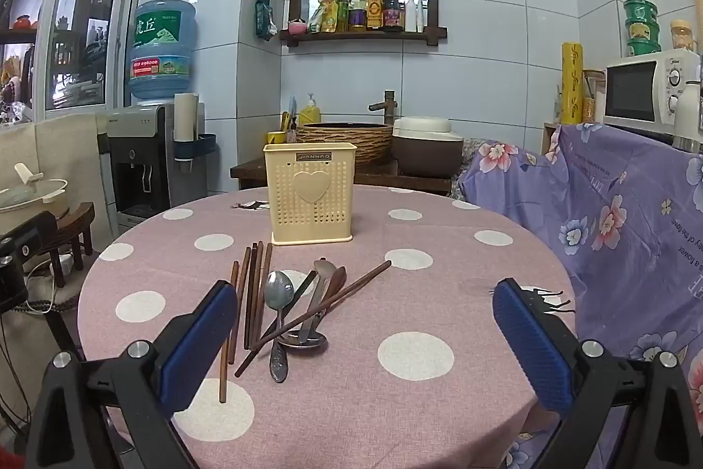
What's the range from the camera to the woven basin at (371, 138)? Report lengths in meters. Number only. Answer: 1.085
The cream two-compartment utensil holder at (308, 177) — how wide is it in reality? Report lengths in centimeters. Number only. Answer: 13.0
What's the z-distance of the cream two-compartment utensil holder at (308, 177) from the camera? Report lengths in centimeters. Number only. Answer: 47.8
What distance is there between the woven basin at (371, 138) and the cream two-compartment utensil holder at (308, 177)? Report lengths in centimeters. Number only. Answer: 63.7
